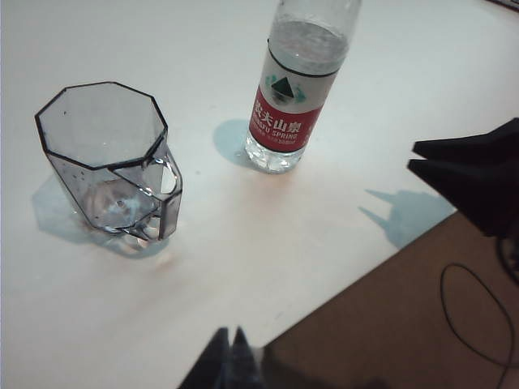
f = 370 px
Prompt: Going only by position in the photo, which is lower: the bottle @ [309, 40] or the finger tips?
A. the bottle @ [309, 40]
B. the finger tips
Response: B. the finger tips

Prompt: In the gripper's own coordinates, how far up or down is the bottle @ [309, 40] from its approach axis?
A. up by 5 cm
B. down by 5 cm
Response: A. up by 5 cm

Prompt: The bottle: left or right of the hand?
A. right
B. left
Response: A. right

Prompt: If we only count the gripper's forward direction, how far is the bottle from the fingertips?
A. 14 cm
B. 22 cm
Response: B. 22 cm

